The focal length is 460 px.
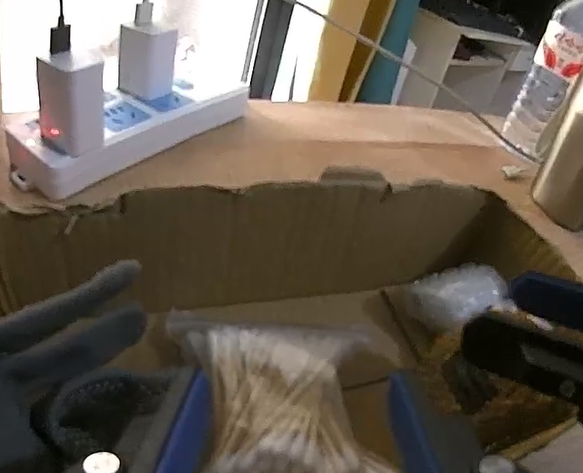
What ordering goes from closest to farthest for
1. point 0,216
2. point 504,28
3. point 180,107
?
point 0,216
point 180,107
point 504,28

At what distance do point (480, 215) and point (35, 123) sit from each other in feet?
0.925

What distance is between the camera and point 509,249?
226 millimetres

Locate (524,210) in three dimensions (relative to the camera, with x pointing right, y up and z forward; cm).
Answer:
(20.6, 2.6, 36.5)

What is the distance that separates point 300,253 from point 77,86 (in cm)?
14.9

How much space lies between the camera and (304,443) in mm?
139

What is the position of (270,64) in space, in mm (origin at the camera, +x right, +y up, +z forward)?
(-59, 481, 1207)

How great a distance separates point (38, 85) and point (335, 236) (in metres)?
0.192

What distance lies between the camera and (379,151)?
377 millimetres

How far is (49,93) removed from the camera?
0.226 meters

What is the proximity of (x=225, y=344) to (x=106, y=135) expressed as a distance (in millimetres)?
170

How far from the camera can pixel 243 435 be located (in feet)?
0.462

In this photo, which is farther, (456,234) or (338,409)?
(456,234)

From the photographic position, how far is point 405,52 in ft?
3.718

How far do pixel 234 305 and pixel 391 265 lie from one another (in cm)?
8.5

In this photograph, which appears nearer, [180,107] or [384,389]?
[384,389]

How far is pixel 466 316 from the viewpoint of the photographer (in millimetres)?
202

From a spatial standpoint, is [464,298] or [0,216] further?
[464,298]

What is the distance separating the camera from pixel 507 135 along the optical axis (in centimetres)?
44.5

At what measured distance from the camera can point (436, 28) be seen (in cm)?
108.2

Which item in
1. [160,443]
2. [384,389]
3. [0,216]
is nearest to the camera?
[160,443]

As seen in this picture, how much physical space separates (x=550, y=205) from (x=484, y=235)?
0.579 ft

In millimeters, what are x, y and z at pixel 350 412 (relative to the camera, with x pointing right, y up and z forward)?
(26, -76, 187)
